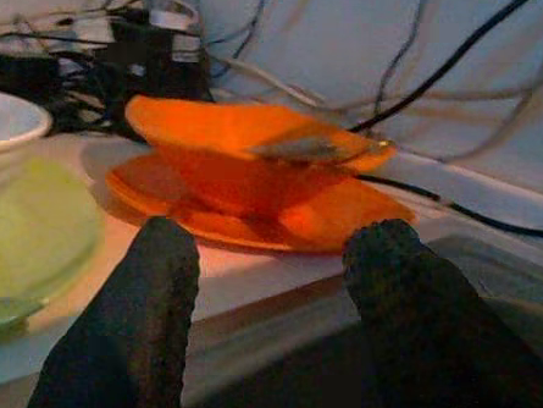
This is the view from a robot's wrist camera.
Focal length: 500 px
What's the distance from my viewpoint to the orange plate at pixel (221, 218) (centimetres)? ~34.5 cm
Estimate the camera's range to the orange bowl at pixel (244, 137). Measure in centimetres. ~44.4 cm
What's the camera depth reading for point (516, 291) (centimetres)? ~33.1 cm
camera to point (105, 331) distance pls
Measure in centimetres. ~6.6 cm
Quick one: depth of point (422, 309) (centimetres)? ~7.9 cm
